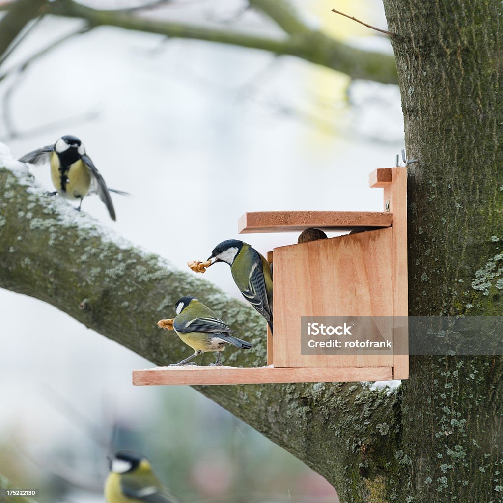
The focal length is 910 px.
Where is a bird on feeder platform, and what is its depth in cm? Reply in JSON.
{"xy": [201, 330], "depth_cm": 127.5}
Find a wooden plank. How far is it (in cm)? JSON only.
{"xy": [255, 376], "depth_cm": 114.3}
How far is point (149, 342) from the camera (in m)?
1.52
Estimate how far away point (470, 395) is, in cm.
115.7
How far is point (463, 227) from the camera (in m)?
1.17
